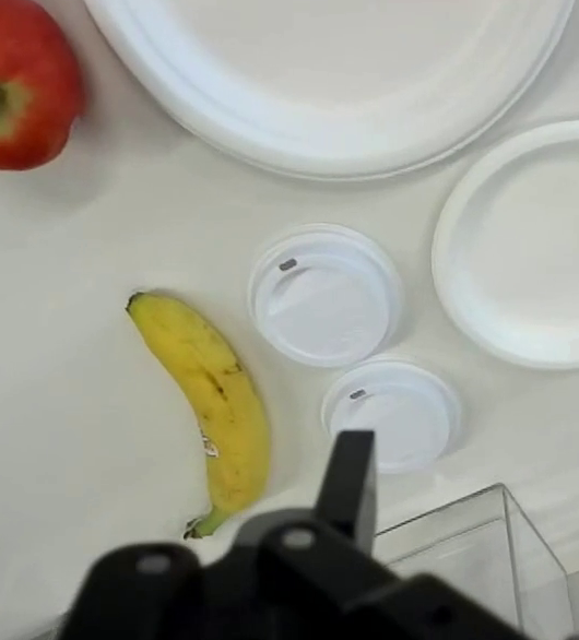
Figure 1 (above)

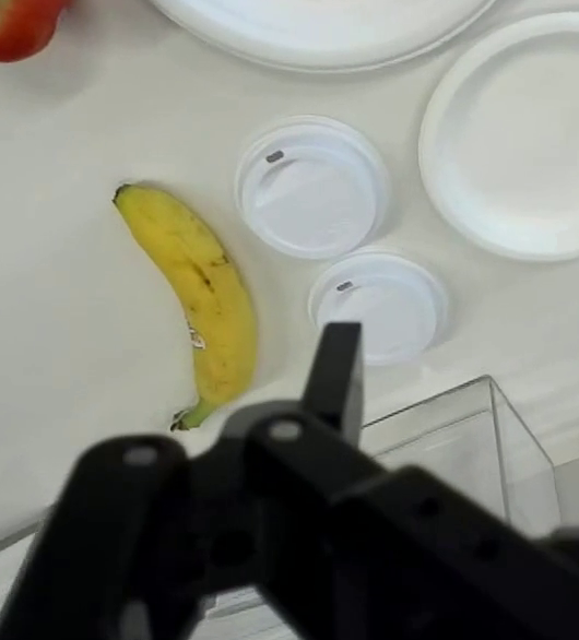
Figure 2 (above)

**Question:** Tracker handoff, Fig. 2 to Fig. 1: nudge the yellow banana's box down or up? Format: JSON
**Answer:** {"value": "down"}

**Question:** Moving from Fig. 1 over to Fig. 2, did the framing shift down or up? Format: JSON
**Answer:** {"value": "down"}

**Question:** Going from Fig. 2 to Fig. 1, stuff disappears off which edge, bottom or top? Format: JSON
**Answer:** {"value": "bottom"}

